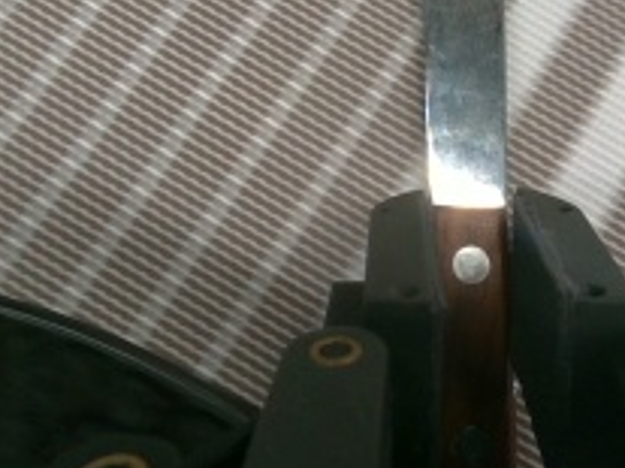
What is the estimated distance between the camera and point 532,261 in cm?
8.3

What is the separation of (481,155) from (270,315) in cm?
5.2

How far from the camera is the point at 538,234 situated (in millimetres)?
85

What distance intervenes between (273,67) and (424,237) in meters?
0.058

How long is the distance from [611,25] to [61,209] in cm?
11.2

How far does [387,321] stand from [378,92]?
6.6 cm

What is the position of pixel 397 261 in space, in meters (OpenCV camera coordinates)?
(0.011, 0.003, 0.082)

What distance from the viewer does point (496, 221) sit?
93 millimetres

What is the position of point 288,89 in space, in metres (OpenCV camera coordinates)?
(-0.004, -0.028, 0.129)

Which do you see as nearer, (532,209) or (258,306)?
(532,209)

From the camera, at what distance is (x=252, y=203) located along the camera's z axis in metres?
0.127

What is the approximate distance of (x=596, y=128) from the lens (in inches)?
4.79

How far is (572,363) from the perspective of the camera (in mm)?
72

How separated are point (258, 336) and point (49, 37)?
0.228 feet

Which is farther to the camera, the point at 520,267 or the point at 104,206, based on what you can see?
the point at 104,206

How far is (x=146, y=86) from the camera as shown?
0.426 ft

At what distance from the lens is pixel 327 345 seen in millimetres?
73

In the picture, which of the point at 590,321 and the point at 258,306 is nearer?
the point at 590,321

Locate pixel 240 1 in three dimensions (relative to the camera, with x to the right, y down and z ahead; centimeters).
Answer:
(-1.4, -4.6, 13.1)

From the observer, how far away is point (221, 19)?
13.0 centimetres
